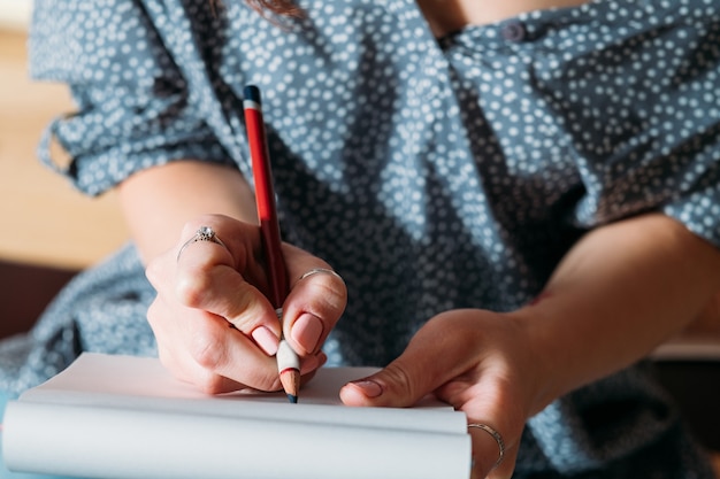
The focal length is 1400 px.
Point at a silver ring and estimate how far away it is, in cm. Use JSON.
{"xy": [201, 237], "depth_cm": 61.8}
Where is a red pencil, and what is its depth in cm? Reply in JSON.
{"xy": [270, 232], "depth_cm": 65.2}
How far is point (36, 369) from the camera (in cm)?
83.3
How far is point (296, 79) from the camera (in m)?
0.786
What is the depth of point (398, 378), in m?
0.627
